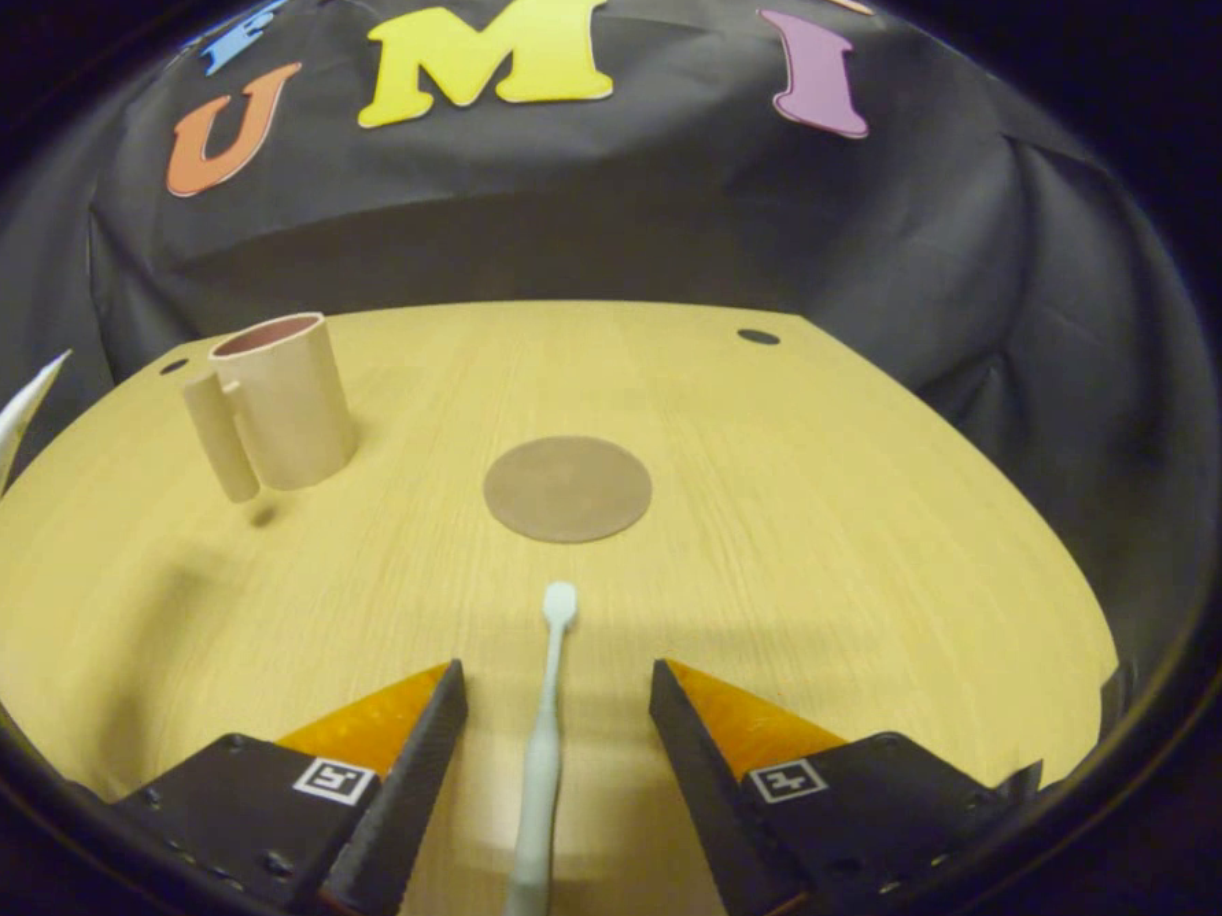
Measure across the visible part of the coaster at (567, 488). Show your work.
Physical size ≈ 9.2 cm
Edge pixels: (483, 489), (652, 489)
Apparent size = 652 - 483 = 169 px
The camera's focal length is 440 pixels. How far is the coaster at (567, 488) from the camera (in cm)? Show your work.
Distance from the camera = focal length * physical size / apparent size = 440 * 9.2 / 169 = 24.0 cm
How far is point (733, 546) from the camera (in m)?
0.202
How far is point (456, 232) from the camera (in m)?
0.502
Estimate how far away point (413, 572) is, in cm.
18.9
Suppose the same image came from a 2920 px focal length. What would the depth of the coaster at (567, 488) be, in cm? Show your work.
Distance from the camera = focal length * physical size / apparent size = 2920 * 9.2 / 169 = 159.0 cm
